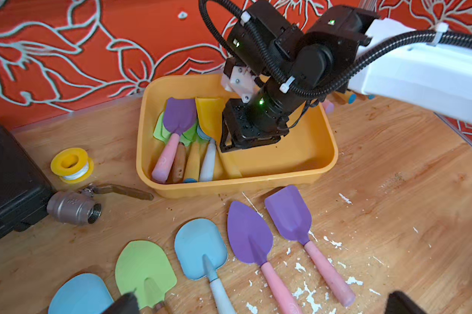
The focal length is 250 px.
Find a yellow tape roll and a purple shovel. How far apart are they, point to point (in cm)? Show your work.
Yellow tape roll: at (72, 164), depth ≈ 46.4 cm
Purple shovel: at (287, 208), depth ≈ 45.9 cm
Offset across the image ≈ 40.2 cm
Depth offset = 46.4 - 45.9 = 0.5 cm
Total distance = √(offset across the image² + depth offset²) = √(40.2² + 0.5²) = 40.2 cm
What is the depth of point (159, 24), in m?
0.53
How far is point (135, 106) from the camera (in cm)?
56.6
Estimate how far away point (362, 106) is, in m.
0.65
